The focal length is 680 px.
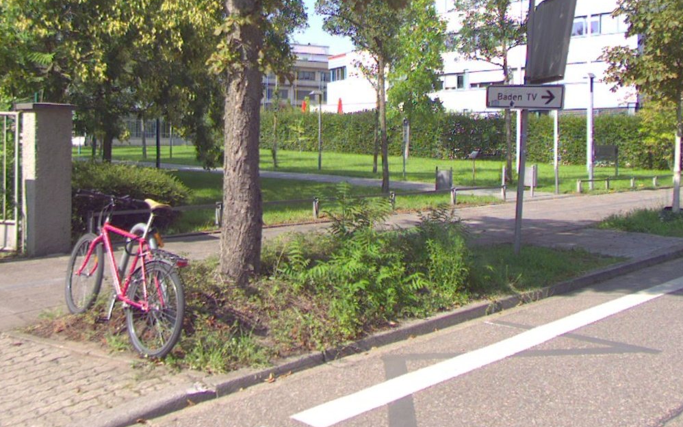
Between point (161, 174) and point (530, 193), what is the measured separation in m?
12.0

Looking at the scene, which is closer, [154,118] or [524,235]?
[524,235]

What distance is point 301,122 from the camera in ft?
188

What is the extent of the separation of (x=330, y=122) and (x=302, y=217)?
1720 inches

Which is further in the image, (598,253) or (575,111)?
(575,111)

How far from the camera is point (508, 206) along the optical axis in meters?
16.0

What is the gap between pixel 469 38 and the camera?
2301 centimetres

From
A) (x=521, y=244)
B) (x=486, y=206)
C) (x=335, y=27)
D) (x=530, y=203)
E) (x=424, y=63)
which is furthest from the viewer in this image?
(x=424, y=63)

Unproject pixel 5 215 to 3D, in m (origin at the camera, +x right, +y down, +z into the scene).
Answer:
(-4.47, 0.04, 8.58)

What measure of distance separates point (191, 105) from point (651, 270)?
13532mm

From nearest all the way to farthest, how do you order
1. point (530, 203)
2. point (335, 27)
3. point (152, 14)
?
point (152, 14) → point (530, 203) → point (335, 27)

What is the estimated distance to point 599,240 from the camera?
37.0ft

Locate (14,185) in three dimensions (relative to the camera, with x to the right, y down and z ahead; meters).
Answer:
(-4.30, -0.34, 8.50)

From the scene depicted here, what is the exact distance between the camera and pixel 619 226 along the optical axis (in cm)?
1319

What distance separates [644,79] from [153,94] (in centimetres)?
935

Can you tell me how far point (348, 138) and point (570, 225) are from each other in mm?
41857

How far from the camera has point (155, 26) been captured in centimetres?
1114

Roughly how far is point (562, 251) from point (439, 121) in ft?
129

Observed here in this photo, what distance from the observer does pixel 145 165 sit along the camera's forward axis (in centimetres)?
1046

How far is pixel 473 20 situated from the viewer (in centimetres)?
2280

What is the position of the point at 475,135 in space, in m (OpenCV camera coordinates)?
(8.86, -5.19, 47.08)

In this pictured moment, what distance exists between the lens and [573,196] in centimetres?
1937
